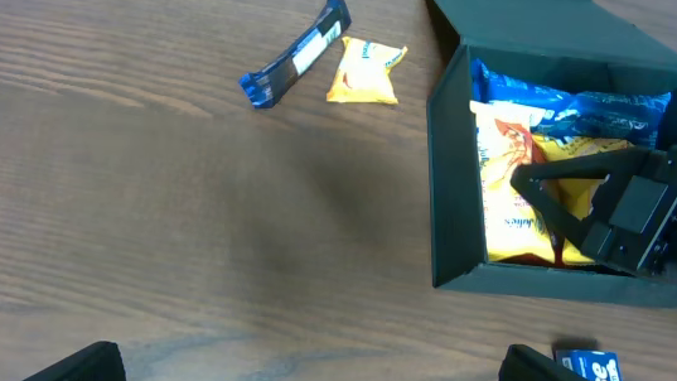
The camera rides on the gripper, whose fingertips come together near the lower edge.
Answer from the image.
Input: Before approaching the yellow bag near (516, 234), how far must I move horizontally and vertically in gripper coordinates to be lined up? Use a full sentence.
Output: To center the yellow bag near (516, 234) on the tool axis, the gripper moves 142 mm right and 58 mm down.
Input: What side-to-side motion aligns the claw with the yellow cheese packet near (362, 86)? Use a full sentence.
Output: In the left-right direction, the yellow cheese packet near (362, 86) is displaced from the claw by 48 mm right.
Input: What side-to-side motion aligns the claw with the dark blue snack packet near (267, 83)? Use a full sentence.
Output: In the left-right direction, the dark blue snack packet near (267, 83) is displaced from the claw by 35 mm left.
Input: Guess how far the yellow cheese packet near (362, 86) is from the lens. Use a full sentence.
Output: In camera coordinates, the yellow cheese packet near (362, 86) has a depth of 365 mm.
